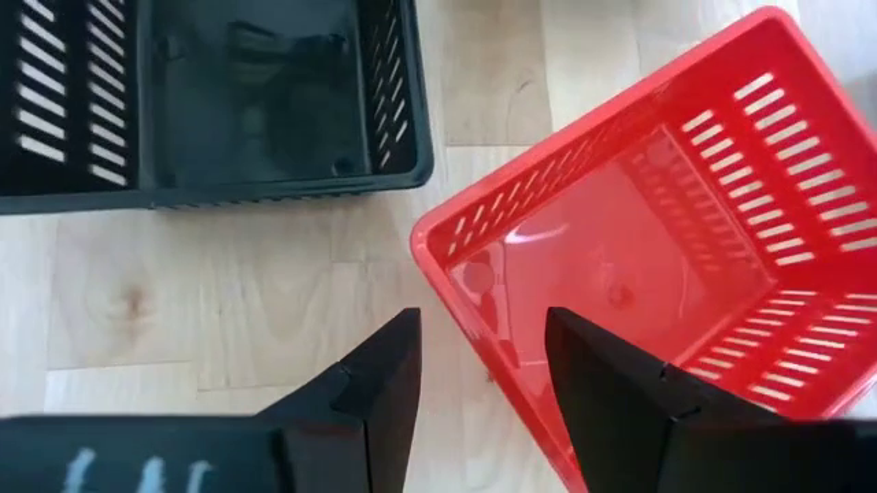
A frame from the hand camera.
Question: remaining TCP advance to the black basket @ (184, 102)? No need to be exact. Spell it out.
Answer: Seven centimetres.

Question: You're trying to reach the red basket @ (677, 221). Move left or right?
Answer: Right.

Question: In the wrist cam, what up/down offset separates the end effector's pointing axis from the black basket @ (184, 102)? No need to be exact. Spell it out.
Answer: Up five centimetres.

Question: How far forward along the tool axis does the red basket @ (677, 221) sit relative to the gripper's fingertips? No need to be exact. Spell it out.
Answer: Nine centimetres.

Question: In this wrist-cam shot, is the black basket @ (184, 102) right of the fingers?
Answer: No.

